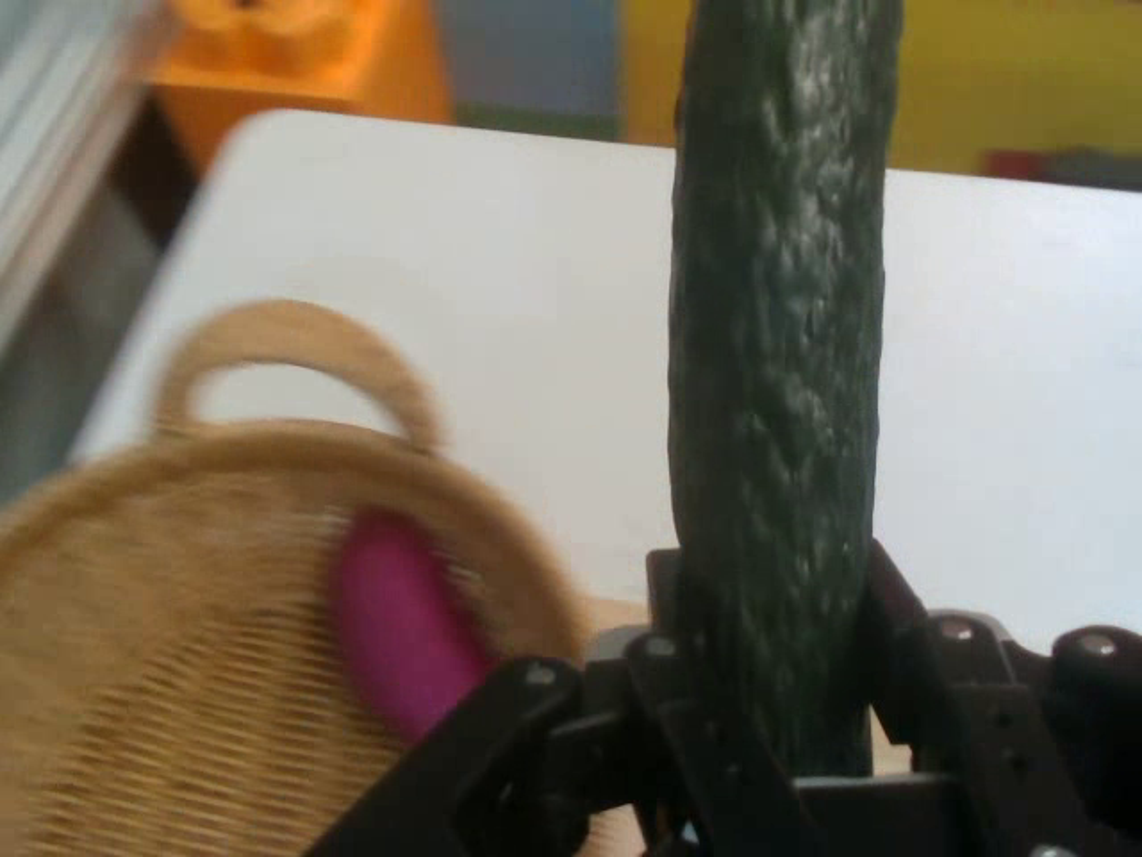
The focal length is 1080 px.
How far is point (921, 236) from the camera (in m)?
0.518
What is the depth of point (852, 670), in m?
0.156
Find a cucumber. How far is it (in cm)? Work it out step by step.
Position in the image: (787, 102)
Opposite edges: (670, 379), (877, 388)
Apparent size = sqrt((877 - 670)^2 + (388 - 379)^2) = 207 px
Real size ≈ 2.9 cm
Depth = focal length * real size / apparent size = 1080 * 2.9 / 207 = 15.1 cm
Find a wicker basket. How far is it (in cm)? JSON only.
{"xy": [181, 715], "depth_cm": 41.1}
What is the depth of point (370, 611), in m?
0.390
